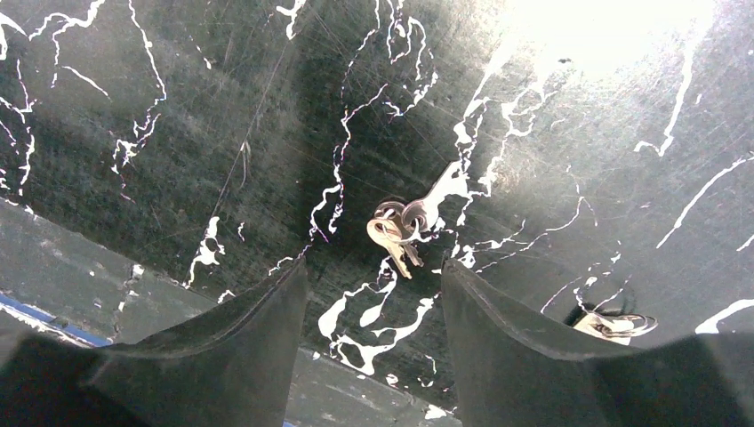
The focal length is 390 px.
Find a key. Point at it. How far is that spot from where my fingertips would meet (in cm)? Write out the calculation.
Where the fingertips would meet: at (372, 266), depth ≈ 14.9 cm
Key: at (420, 215), depth ≈ 15.3 cm
Forward = object depth − fingertip depth = 15.3 − 14.9 = 0.4 cm
Right of the fingertips ≈ 1.9 cm
Down from the fingertips ≈ -2.0 cm
Distance = √(forward² + right² + down²) = √(0.4² + 1.9² + (-2.0)²) = 2.8 cm
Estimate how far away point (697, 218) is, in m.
0.144
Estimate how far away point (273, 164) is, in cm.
14.9
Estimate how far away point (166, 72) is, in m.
0.137
